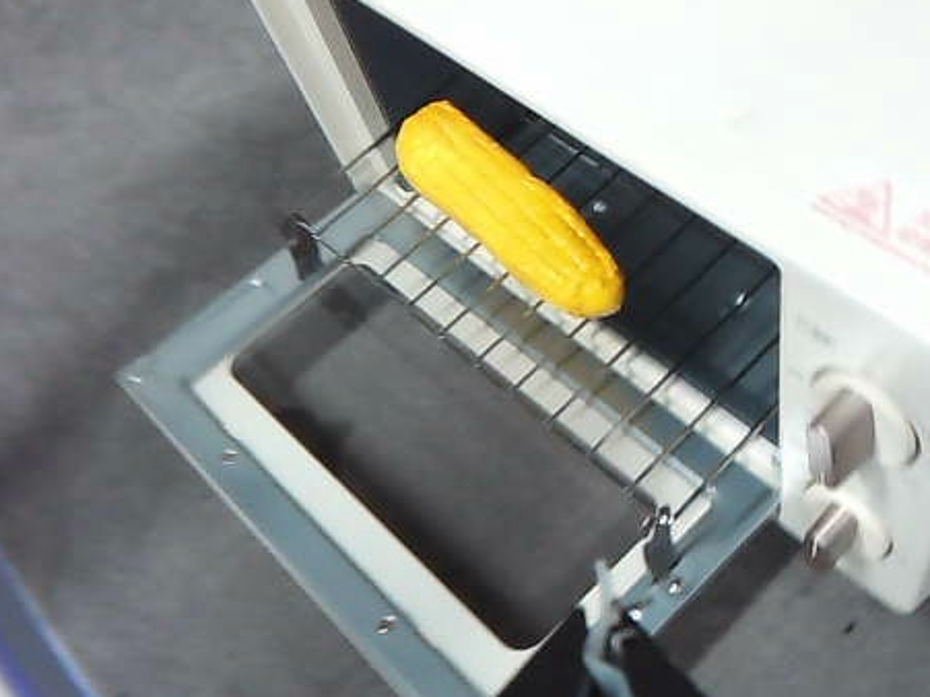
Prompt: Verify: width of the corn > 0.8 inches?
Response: Yes.

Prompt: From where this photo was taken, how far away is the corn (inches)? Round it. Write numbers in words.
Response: Fifteen inches.

